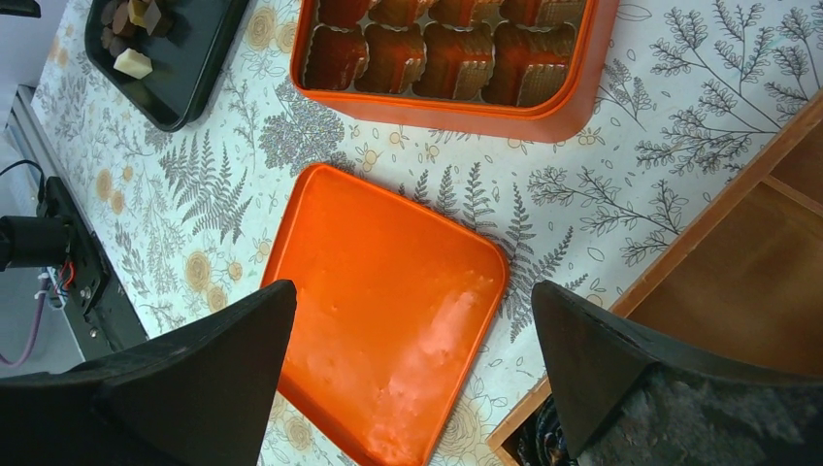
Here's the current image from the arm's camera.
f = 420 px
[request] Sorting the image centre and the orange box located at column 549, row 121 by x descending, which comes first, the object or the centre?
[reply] The object.
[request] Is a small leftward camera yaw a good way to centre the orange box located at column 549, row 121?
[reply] No.
